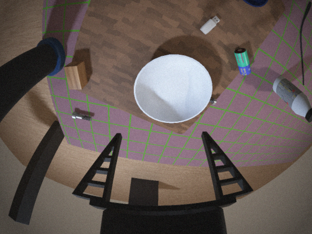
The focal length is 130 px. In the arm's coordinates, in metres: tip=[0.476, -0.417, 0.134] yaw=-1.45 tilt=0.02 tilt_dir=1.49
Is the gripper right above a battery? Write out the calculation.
Battery: pixel (243, 61)
Going straight down, the gripper lands at: (161, 79)
Offset right in the picture ≈ 0.155 m
Offset up in the picture ≈ 0.055 m
Picture right, in the arm's axes = (cos(yaw), sin(yaw)) = (cos(-1.45), sin(-1.45)) = (0.121, -0.993)
Picture up, in the arm's axes = (-sin(yaw), cos(yaw)) = (0.993, 0.121)
Move = offset right * picture right + offset up * picture up = 0.155 * (0.121, -0.993) + 0.055 * (0.993, 0.121) = (0.073, -0.147) m
Goal = tip + move = (0.476, -0.417) + (0.073, -0.147) = (0.549, -0.564) m
Length of the move = sqrt(0.073^2 + (-0.147)^2) = 0.164 m
Lined up (within 0.02 m)? 0.164 >= 0.02, so no
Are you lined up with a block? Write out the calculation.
Block: pixel (76, 75)
Going straight down, the gripper lands at: (161, 79)
Offset right in the picture ≈ -0.168 m
Offset up in the picture ≈ 0.034 m
Picture right, in the arm's axes = (cos(yaw), sin(yaw)) = (cos(-1.45), sin(-1.45)) = (0.121, -0.993)
Picture up, in the arm's axes = (-sin(yaw), cos(yaw)) = (0.993, 0.121)
Move = offset right * picture right + offset up * picture up = -0.168 * (0.121, -0.993) + 0.034 * (0.993, 0.121) = (0.013, 0.171) m
Goal = tip + move = (0.476, -0.417) + (0.013, 0.171) = (0.489, -0.246) m
Length of the move = sqrt(0.013^2 + 0.171^2) = 0.171 m
Lined up (within 0.02 m)? 0.171 >= 0.02, so no
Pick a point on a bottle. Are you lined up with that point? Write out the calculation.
Bottle: pixel (294, 98)
Going straight down, the gripper lands at: (161, 79)
Offset right in the picture ≈ 0.293 m
Offset up in the picture ≈ 0.015 m, ignoring height (the point only appears below the landing spot because of the viewpoint)
Picture right, in the arm's axes = (cos(yaw), sin(yaw)) = (cos(-1.45), sin(-1.45)) = (0.121, -0.993)
Picture up, in the arm's axes = (-sin(yaw), cos(yaw)) = (0.993, 0.121)
Move = offset right * picture right + offset up * picture up = 0.293 * (0.121, -0.993) + 0.015 * (0.993, 0.121) = (0.050, -0.289) m
Goal = tip + move = (0.476, -0.417) + (0.050, -0.289) = (0.526, -0.706) m
Length of the move = sqrt(0.050^2 + (-0.289)^2) = 0.293 m
Lined up (within 0.02 m)? 0.293 >= 0.02, so no
